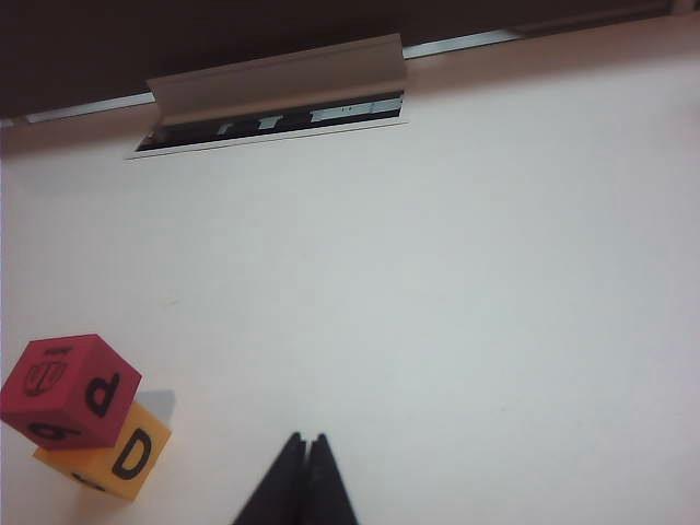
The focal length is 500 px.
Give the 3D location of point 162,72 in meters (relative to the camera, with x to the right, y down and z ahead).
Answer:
(-0.282, -0.274, 0.729)

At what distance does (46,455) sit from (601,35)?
0.671 m

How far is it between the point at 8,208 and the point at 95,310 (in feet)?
1.041

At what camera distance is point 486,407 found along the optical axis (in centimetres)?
31.5

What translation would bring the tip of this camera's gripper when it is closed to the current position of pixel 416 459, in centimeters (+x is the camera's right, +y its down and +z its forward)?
(4.5, 8.4, 20.8)

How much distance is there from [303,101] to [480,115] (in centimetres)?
24.7

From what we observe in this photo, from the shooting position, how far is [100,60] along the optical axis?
0.728 m

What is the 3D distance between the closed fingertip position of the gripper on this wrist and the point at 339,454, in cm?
23.9

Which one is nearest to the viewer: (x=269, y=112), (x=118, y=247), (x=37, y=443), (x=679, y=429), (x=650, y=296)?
(x=679, y=429)

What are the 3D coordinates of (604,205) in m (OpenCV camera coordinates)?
(0.200, -0.045, 0.403)

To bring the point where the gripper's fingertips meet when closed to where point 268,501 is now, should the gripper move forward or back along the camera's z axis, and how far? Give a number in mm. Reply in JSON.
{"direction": "back", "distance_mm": 17}

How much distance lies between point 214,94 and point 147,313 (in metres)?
0.372

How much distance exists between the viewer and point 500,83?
1.859 feet

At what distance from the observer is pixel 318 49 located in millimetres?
628

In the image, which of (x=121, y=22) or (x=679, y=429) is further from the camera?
(x=121, y=22)

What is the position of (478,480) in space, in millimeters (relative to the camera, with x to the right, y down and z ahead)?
(70, 126, 287)

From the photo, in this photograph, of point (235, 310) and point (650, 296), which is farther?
point (235, 310)

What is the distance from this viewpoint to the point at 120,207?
23.59 inches

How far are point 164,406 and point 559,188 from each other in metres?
0.367

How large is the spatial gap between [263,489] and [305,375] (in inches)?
11.38

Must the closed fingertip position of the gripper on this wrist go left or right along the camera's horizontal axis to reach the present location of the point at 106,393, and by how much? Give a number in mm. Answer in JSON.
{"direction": "left", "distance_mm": 143}

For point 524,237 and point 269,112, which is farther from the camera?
point 269,112

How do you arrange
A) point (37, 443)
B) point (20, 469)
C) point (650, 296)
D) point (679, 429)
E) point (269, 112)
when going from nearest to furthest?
point (679, 429)
point (37, 443)
point (650, 296)
point (20, 469)
point (269, 112)

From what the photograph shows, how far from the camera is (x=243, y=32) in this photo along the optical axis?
65.8cm

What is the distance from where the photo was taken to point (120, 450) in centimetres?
32.0

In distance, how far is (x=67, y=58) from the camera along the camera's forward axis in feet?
2.410

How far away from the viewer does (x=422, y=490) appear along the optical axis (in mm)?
291
